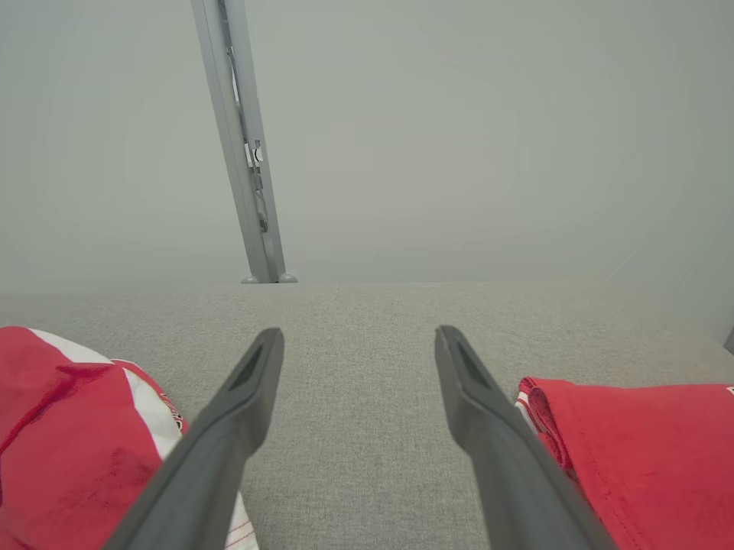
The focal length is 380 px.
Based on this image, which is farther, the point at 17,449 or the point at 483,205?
the point at 483,205

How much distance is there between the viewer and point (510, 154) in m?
0.654

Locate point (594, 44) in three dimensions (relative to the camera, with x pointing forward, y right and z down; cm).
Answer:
(57.7, 33.3, -33.8)

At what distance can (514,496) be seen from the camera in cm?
5.9

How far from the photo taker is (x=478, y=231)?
718 mm

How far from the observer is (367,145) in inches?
26.11

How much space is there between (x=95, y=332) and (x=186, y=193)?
1.320 feet

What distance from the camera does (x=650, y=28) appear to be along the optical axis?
562 millimetres

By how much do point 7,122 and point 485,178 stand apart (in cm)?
86.3

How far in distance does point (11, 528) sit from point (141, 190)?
26.50 inches

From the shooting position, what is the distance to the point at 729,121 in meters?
0.605

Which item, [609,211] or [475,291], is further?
[609,211]

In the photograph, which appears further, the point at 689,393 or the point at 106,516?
the point at 689,393

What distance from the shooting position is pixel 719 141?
0.619 metres

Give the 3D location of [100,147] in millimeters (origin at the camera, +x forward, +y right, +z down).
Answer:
(675, -482, -230)

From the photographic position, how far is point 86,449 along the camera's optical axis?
173mm

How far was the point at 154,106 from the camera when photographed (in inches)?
25.28

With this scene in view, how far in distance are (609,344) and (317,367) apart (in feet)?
0.872

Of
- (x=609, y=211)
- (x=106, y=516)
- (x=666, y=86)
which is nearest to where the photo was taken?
(x=106, y=516)

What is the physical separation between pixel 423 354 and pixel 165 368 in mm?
224

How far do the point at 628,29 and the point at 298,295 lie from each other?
0.607m

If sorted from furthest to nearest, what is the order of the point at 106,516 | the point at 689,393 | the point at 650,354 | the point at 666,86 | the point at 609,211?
the point at 609,211
the point at 666,86
the point at 650,354
the point at 689,393
the point at 106,516

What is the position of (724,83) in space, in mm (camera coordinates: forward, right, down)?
(583, 542, -291)
